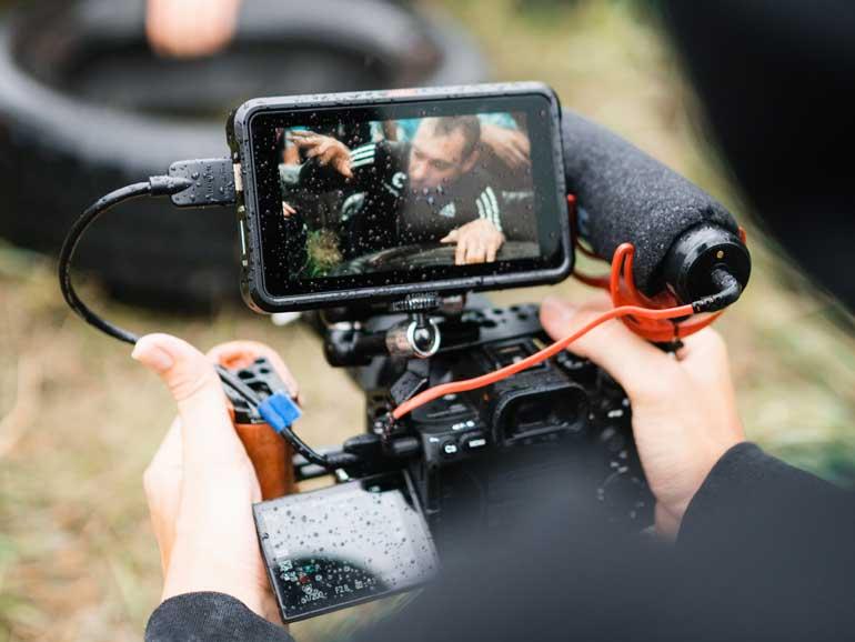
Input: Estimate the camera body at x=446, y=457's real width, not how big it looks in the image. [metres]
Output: 0.117 metres
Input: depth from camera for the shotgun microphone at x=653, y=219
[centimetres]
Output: 62.8 centimetres
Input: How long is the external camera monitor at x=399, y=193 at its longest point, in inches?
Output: 5.8 inches
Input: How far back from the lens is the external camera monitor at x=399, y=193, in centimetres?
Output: 63.3 centimetres
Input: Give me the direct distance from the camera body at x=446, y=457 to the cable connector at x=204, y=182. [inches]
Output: 6.4 inches
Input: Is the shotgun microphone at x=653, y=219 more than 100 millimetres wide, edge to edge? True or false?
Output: false
